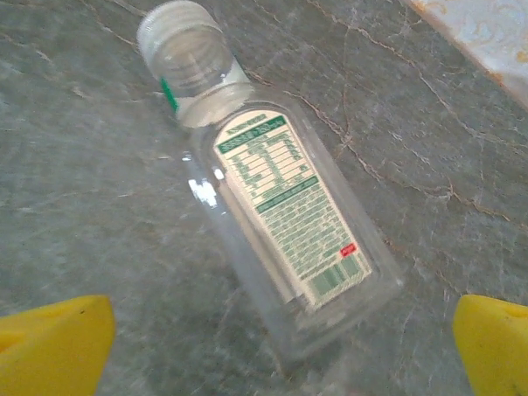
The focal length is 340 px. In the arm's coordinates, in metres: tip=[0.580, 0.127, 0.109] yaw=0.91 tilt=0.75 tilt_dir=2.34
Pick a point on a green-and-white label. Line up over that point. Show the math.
Green-and-white label: pixel (273, 173)
Spot straight below the gripper: (272, 305)
Error right in the image ≈ 0.000 m
Error up in the image ≈ 0.048 m
Image right, in the arm's axes = (cos(yaw), sin(yaw)) = (cos(0.91), sin(0.91)) = (0.614, 0.790)
Image up, in the arm's axes = (-sin(yaw), cos(yaw)) = (-0.790, 0.614)
Move = error right × image right + error up × image up = 0.000 × (0.614, 0.790) + 0.048 × (-0.790, 0.614) = (-0.038, 0.029) m
Goal = tip + move = (0.580, 0.127) + (-0.038, 0.029) = (0.542, 0.156) m
Length of the move = √((-0.038)² + 0.029²) = 0.048 m
Already lined up (within 0.02 m)? 0.048 ≥ 0.02, so no
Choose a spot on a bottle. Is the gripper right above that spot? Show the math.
Bottle: pixel (313, 264)
Spot straight below the gripper: (272, 305)
Error right in the image ≈ 0.015 m
Error up in the image ≈ 0.014 m
Image right, in the arm's axes = (cos(yaw), sin(yaw)) = (cos(0.91), sin(0.91)) = (0.614, 0.790)
Image up, in the arm's axes = (-sin(yaw), cos(yaw)) = (-0.790, 0.614)
Move = error right × image right + error up × image up = 0.015 × (0.614, 0.790) + 0.014 × (-0.790, 0.614) = (-0.002, 0.020) m
Goal = tip + move = (0.580, 0.127) + (-0.002, 0.020) = (0.578, 0.147) m
Length of the move = √((-0.002)² + 0.020²) = 0.02010 m
Lined up (within 0.02 m)? 0.02010 ≥ 0.02, so no
